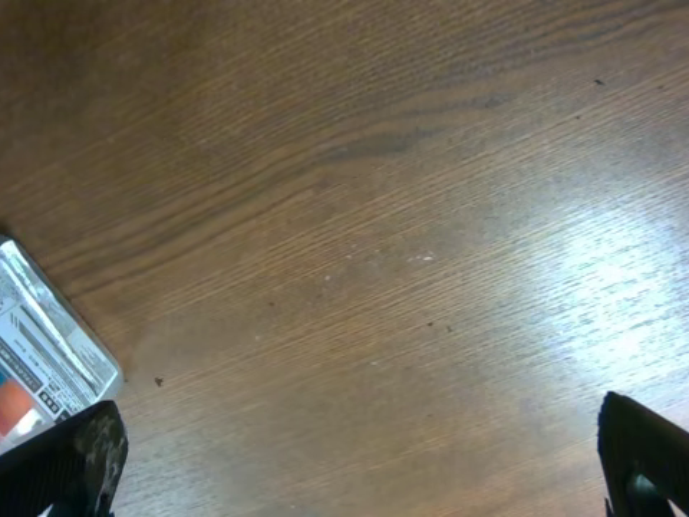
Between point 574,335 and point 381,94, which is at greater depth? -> point 574,335
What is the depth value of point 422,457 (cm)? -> about 30.1 cm
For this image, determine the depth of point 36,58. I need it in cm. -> about 21.9 cm
